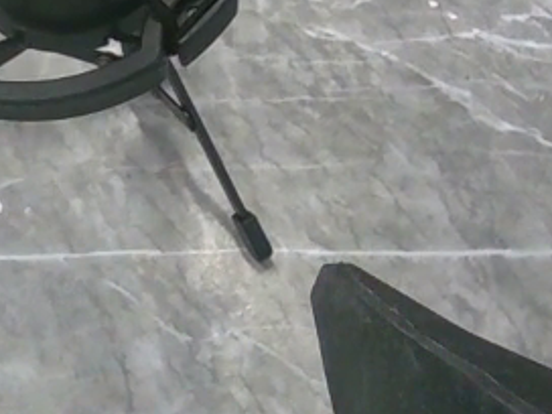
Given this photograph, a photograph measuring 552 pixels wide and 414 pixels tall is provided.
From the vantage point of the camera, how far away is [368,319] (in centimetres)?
12.8

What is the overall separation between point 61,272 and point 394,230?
145mm

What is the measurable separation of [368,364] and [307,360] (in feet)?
0.810

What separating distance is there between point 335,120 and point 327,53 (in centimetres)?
3.6

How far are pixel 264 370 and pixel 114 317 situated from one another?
0.066m

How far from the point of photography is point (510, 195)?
0.402 metres

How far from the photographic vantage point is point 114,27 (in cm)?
19.1

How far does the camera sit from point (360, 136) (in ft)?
1.346

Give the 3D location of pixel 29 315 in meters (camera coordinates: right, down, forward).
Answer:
(-0.107, 0.048, 0.373)

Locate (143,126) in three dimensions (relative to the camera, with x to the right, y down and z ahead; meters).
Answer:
(-0.063, -0.038, 0.410)

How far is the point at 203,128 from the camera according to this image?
403 millimetres

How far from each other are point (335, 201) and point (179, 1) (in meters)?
0.221

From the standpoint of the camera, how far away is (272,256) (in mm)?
388

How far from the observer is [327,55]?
0.426m

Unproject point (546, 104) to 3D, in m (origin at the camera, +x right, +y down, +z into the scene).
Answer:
(0.116, -0.046, 0.419)

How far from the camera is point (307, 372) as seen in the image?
37.0cm

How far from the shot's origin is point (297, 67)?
16.67 inches
